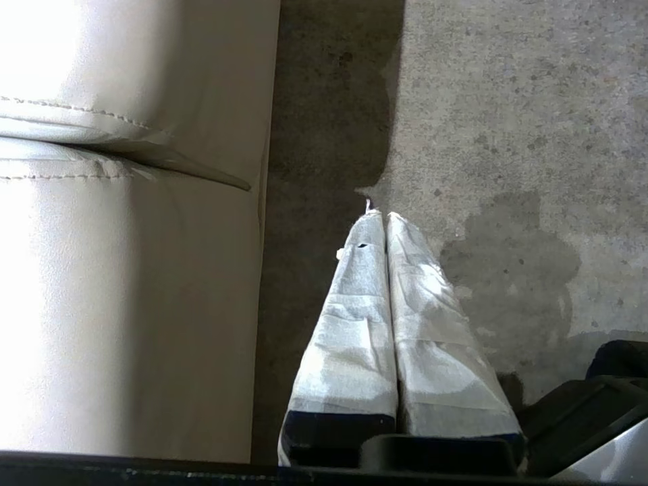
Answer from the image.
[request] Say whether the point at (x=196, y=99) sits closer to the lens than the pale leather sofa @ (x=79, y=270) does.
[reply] No.
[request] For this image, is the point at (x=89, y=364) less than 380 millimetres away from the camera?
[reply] Yes.
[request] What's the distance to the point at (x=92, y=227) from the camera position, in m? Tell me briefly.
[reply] From where the picture was taken, the point at (x=92, y=227) is about 0.162 metres away.
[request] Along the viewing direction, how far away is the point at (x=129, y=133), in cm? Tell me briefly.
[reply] In camera coordinates, the point at (x=129, y=133) has a depth of 17.7 centimetres.
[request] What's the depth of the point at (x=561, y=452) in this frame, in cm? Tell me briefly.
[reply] From the viewpoint of this photo, the point at (x=561, y=452) is 34.0 centimetres away.
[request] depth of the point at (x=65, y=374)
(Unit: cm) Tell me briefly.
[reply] The point at (x=65, y=374) has a depth from the camera of 15.7 centimetres.
